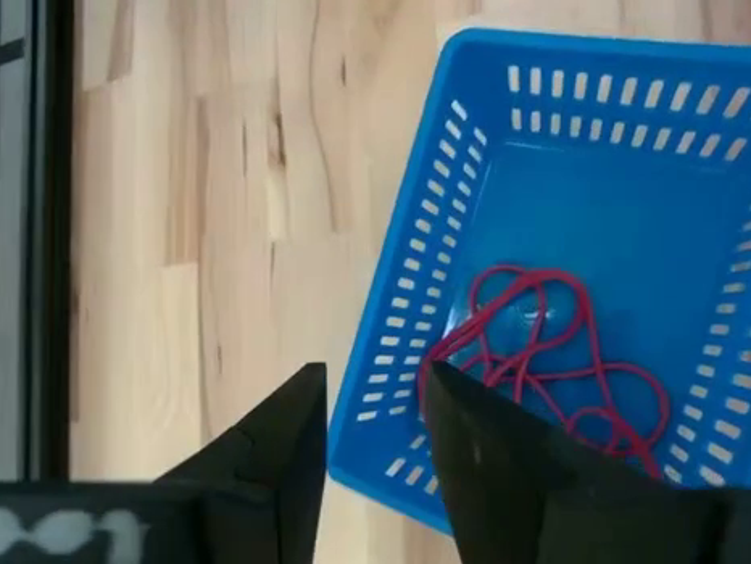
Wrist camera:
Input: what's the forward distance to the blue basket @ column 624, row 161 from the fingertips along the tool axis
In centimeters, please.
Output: approx. 10.2 centimeters
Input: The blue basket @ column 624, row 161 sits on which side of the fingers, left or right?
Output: right
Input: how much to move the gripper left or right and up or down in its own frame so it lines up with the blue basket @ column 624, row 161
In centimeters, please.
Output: right 9.8 centimeters / up 3.6 centimeters
